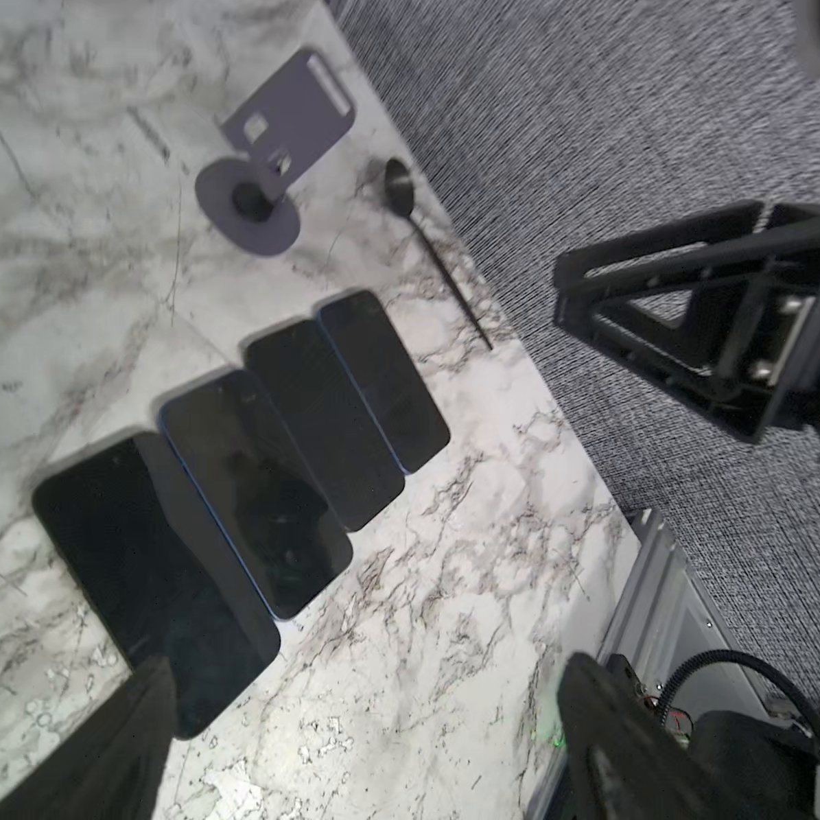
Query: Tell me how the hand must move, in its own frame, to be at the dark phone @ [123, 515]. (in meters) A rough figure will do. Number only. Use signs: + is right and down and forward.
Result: [-0.13, 0.07, 0.14]
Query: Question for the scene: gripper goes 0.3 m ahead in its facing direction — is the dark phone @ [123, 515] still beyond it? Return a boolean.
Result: false
